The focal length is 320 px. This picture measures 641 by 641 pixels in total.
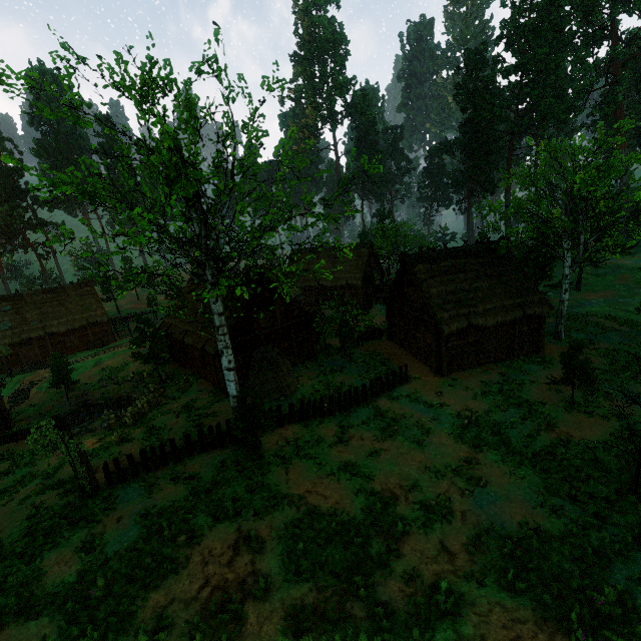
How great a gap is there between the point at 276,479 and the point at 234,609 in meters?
5.03

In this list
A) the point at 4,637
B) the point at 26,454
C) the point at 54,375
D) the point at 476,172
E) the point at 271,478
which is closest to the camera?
the point at 4,637

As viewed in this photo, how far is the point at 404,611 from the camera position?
807 centimetres

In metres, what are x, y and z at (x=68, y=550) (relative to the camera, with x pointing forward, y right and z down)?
(10.91, -8.57, 7.82)

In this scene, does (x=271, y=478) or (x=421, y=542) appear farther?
(x=271, y=478)

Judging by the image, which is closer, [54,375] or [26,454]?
[26,454]

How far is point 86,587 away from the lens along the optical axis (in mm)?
9539

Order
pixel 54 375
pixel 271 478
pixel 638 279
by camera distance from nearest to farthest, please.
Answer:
pixel 271 478, pixel 54 375, pixel 638 279

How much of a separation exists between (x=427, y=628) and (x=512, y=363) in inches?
715

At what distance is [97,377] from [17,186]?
53742mm

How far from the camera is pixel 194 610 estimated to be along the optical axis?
8.61m

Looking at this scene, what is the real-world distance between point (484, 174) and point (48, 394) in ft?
237

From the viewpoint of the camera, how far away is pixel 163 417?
19.2 m

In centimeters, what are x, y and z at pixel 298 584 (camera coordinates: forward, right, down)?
(905, -61, 745)

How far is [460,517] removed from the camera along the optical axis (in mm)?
11406

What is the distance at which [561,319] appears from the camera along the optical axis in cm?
2406

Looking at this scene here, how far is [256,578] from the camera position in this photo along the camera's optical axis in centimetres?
935

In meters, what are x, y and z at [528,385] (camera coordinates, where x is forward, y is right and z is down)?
(19.11, 12.39, 3.85)

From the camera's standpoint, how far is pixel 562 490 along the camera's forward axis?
38.1 feet

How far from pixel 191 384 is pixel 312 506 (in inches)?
664

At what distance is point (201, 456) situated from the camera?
1509cm

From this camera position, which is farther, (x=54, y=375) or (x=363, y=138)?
(x=363, y=138)

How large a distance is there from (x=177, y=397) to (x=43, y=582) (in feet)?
47.0
